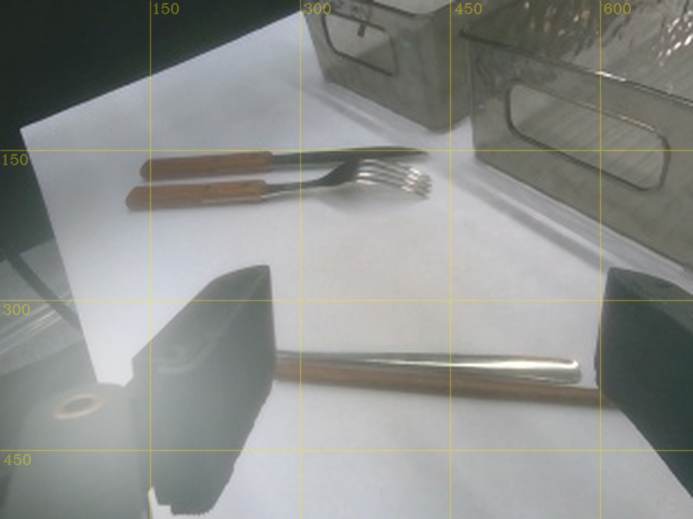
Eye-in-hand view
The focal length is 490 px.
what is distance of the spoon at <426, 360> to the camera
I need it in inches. 8.1 inches
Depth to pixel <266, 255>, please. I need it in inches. 10.9 inches
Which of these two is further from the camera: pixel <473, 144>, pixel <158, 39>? pixel <158, 39>
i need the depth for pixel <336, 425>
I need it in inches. 7.7 inches
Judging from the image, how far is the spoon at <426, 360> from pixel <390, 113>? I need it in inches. 8.1 inches
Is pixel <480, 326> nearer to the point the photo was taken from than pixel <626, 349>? no
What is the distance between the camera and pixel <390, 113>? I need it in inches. 13.8 inches
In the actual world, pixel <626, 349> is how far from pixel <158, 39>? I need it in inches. 45.8 inches
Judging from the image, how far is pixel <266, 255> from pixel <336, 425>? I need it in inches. 4.5 inches
